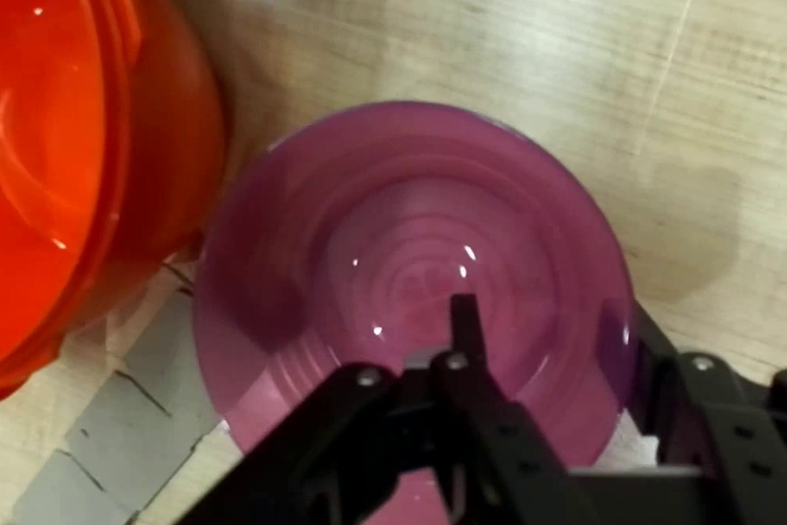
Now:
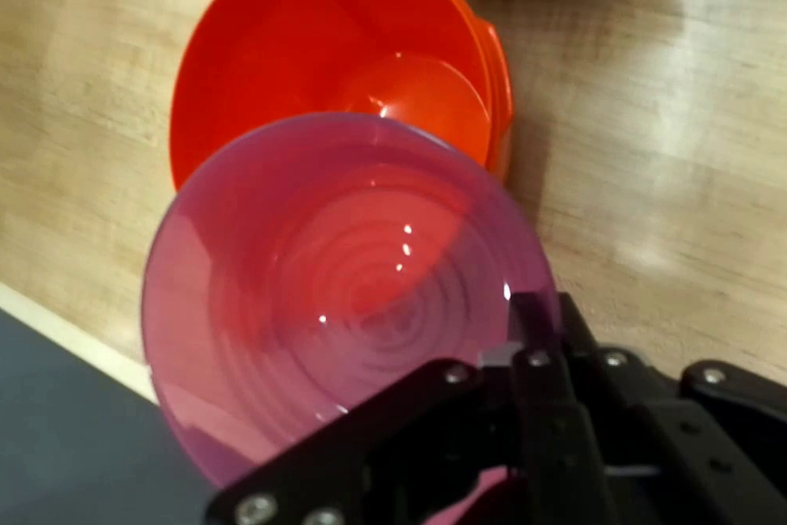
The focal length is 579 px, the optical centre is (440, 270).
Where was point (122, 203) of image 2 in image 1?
out of view
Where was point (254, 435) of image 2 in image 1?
out of view
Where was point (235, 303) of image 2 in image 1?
out of view
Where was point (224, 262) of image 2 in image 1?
out of view
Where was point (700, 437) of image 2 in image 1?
on the gripper
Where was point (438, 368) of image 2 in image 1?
on the gripper
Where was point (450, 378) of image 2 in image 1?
on the gripper
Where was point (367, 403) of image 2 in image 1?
on the gripper
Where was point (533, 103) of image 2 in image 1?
[231, 59]
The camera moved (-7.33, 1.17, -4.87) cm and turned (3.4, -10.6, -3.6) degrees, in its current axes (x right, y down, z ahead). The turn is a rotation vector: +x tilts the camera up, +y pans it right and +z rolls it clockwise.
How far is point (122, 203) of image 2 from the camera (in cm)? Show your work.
In image 1: out of view, so can't triangulate
Depth ≈ 38.0 cm
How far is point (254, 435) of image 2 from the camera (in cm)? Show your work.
In image 1: out of view, so can't triangulate
Depth ≈ 18.4 cm
